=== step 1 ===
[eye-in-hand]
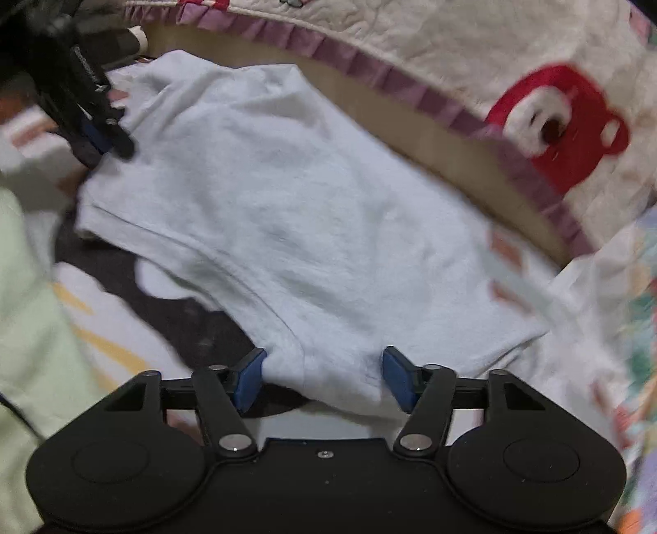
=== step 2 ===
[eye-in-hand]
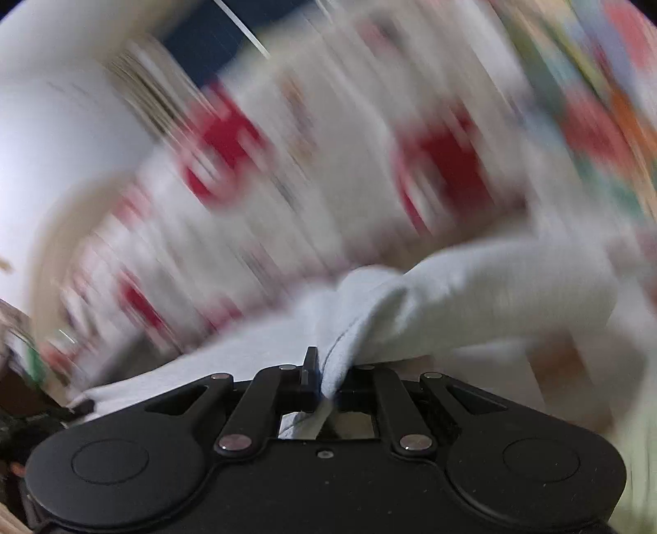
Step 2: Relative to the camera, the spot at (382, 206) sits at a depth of 57.8 cm.
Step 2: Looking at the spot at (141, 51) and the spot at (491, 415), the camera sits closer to the spot at (491, 415).
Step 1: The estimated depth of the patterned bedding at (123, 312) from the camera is 15.6 cm.
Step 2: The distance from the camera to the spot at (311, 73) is 48.0 cm.
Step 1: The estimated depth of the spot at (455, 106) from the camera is 34.6 cm.
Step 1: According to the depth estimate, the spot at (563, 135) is 27.8 cm from the camera.
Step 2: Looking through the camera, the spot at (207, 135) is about 58.4 cm away.
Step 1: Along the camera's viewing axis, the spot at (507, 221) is 41.8 cm out.
